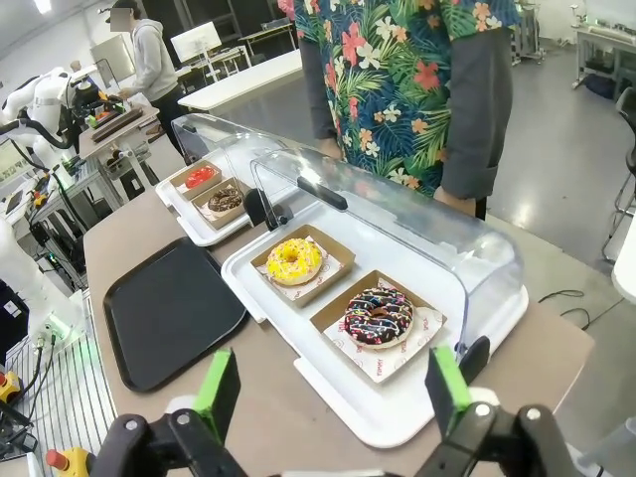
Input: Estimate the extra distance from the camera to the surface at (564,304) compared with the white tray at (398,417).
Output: 85 centimeters
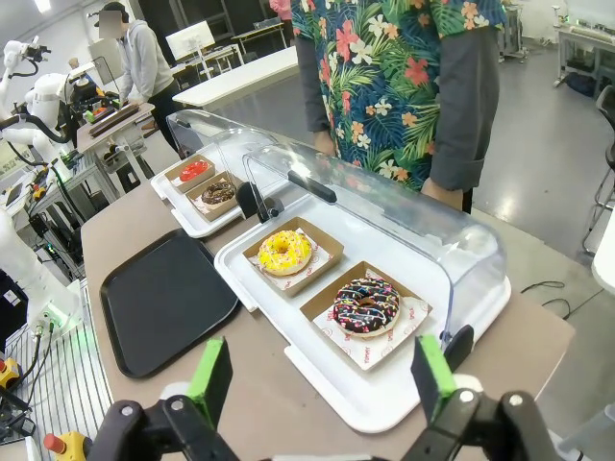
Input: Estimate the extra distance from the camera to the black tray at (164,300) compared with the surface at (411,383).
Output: 24 centimeters
